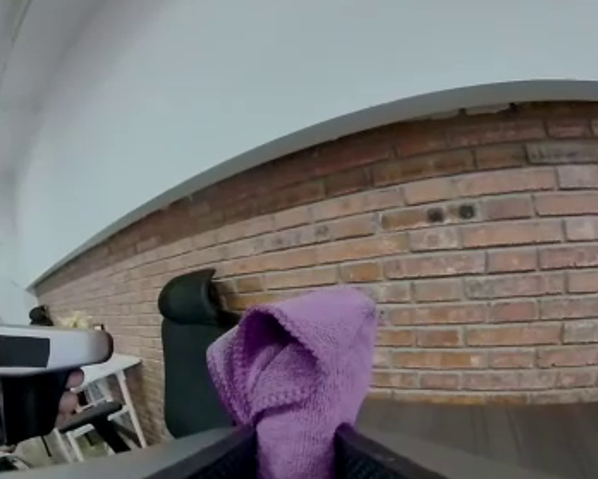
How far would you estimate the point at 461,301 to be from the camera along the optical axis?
530mm

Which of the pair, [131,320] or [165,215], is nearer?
[165,215]

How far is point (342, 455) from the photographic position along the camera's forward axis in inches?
2.77

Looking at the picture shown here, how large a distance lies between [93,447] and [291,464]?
2382 millimetres

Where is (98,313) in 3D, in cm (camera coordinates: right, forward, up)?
(-132.4, 140.5, -42.4)

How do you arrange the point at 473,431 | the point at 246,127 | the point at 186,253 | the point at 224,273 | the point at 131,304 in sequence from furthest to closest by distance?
the point at 131,304, the point at 186,253, the point at 224,273, the point at 246,127, the point at 473,431

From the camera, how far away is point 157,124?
829 mm

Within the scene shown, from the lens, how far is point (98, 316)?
1.410m

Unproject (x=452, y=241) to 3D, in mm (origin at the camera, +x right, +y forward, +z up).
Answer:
(350, 547, 8)

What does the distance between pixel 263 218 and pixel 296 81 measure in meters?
0.379

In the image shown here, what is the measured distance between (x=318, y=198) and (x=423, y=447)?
2.059 feet

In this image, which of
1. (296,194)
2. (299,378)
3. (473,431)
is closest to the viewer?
(299,378)

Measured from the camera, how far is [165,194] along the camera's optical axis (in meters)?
0.830

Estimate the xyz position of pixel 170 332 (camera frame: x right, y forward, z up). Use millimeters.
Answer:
(-485, 867, -331)

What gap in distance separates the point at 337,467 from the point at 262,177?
2.537ft

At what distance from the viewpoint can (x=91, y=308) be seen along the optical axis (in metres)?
1.465

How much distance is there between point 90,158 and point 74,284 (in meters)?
1.125

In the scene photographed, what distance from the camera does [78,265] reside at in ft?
5.068

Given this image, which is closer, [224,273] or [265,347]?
[265,347]

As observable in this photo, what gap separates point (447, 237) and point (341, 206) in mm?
270

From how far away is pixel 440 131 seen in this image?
0.563 meters

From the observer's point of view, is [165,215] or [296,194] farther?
[165,215]

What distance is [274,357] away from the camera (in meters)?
0.097
